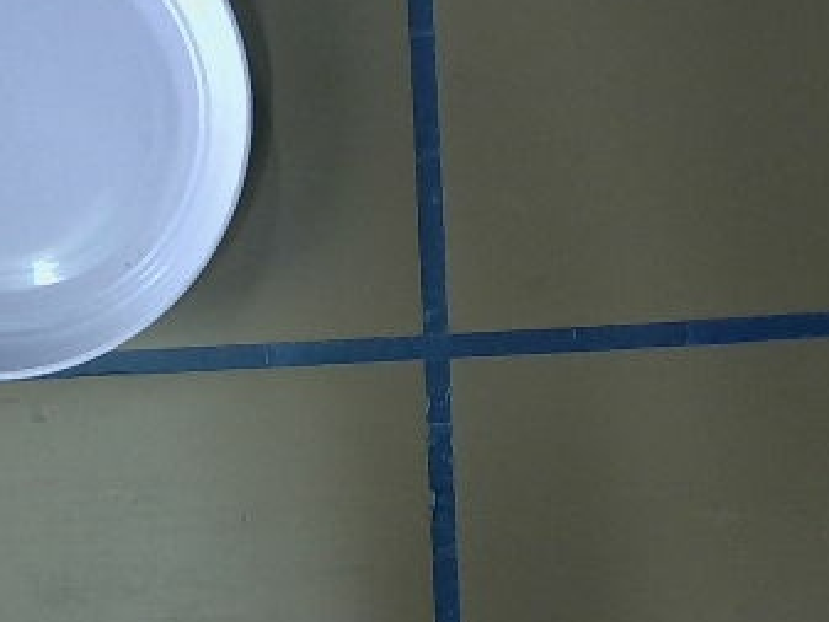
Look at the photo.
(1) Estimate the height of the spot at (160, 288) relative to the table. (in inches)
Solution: 0.7in
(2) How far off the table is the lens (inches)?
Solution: 17.5in
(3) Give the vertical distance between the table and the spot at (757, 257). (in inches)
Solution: 0.0in
